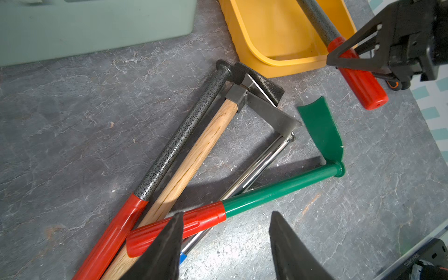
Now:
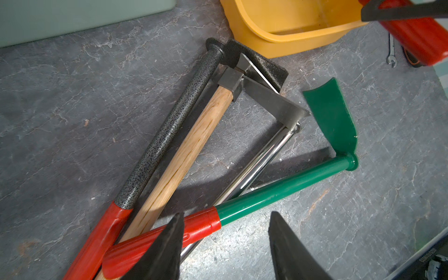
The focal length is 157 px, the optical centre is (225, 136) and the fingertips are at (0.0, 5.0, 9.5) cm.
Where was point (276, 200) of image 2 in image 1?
[273, 199]
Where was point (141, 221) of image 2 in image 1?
[156, 211]
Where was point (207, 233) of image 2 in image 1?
[214, 223]
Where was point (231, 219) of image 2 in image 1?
[234, 212]
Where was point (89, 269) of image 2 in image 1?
[109, 252]
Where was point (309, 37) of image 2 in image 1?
[301, 63]
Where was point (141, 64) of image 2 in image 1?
[160, 78]
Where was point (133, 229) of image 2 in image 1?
[149, 218]
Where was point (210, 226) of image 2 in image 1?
[217, 217]
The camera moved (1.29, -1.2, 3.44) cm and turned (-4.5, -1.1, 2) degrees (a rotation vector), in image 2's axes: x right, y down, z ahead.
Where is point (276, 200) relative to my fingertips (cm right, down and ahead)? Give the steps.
Match in image 1: (273, 199)
Lens distortion: small, but non-square pixels can throw off triangulation
Depth by eye ~ 20.4 cm
Right of the camera ~ 6.6 cm
Down from the camera ~ 7.9 cm
Offset = (right, down, depth) - fingertips = (6.6, 7.9, 20.4) - (0.0, 5.0, 9.5) = (6.6, 2.9, 10.9) cm
Would closing now pinch that exact spot? no
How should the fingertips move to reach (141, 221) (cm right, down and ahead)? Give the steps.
Match in image 1: (156, 211)
Lens distortion: small
With the camera's turn undone = (156, 211) rotated by (4.5, 1.1, -2) degrees = (164, 198)
Disparity in x = 164 - 141 = 23 px
Pixels from centre = 164 - 225 = -61 px
Depth = (focal length * move right - pixels from centre * move ahead) / disparity = (157 * 1.29 - (-61) * 3.44) / 23 = (202.53 - (-209.84)) / 23 = 412.37 / 23 = 17.9 cm
Right of the camera ~ -9.5 cm
Down from the camera ~ 9.0 cm
Offset = (right, down, depth) - fingertips = (-9.5, 9.0, 17.9) - (0.0, 5.0, 9.5) = (-9.5, 4.0, 8.4) cm
Would closing now pinch that exact spot? no
